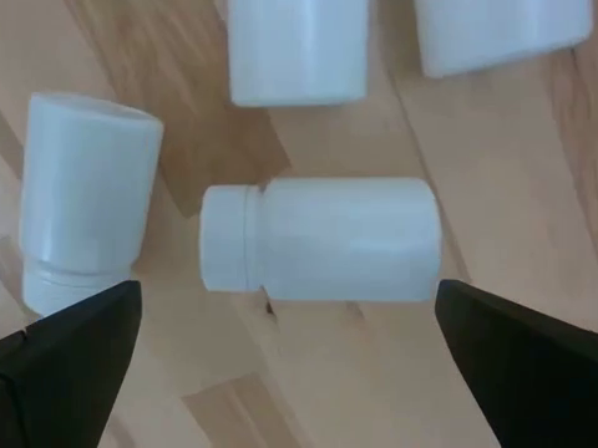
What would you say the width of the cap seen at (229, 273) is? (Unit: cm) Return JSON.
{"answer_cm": 1.7}

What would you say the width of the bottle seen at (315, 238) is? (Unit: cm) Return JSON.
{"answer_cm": 3.7}

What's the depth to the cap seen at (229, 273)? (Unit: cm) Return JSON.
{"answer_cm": 12.4}

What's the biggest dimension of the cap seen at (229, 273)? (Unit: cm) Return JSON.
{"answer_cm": 3.4}

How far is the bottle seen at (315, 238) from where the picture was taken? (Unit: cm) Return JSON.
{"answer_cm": 11.8}

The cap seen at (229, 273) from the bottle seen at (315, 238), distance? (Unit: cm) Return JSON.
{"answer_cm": 2.8}

